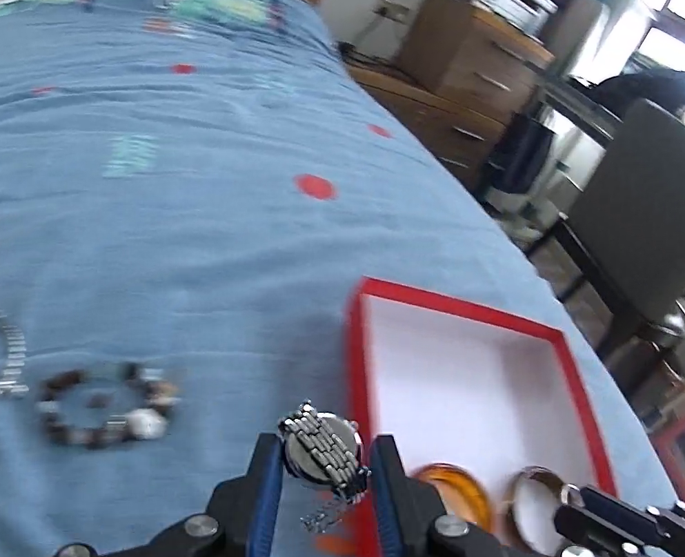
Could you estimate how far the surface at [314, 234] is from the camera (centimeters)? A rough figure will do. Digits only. 38
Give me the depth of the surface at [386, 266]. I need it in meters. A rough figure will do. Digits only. 0.39
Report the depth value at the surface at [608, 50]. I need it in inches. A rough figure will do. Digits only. 59
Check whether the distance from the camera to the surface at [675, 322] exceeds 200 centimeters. no
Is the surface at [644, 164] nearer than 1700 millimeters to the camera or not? yes
